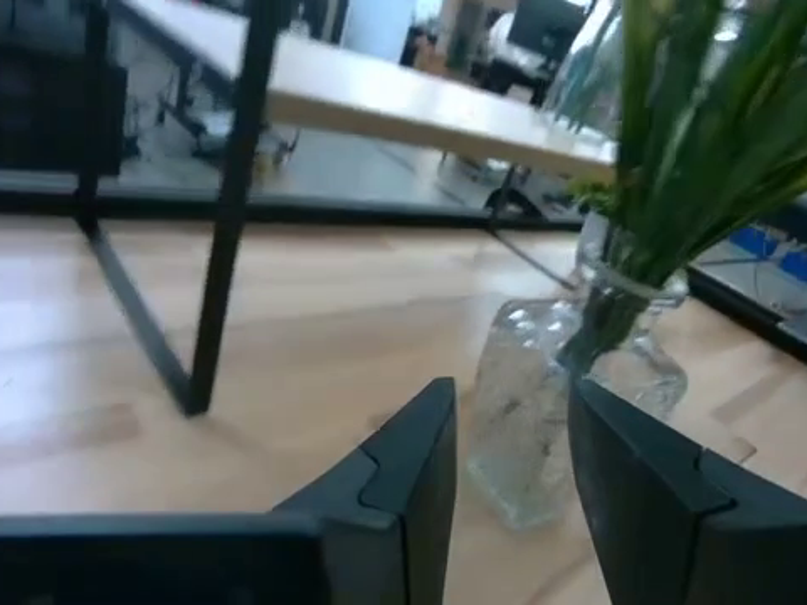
Q1. my fingertips and the vase at (552, 347): how far apart?
A: 227 mm B: 110 mm
A1. B

